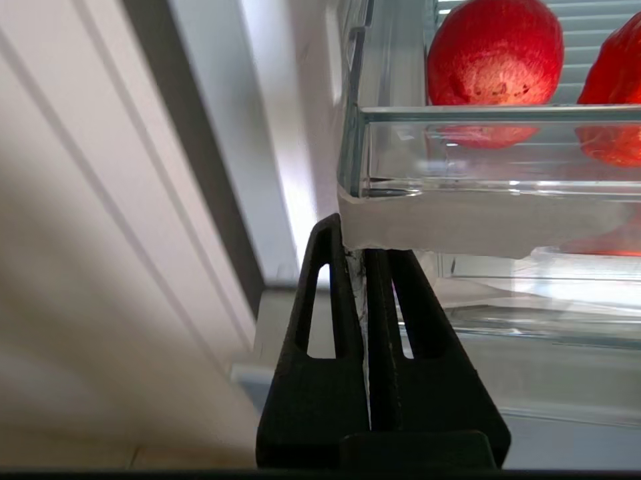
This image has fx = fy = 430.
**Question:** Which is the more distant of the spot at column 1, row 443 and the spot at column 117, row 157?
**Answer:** The spot at column 1, row 443.

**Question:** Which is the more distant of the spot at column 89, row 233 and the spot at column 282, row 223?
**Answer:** The spot at column 89, row 233.

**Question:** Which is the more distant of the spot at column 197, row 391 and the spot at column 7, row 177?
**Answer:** The spot at column 197, row 391.

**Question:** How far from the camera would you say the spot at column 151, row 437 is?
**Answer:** 79.7 centimetres.

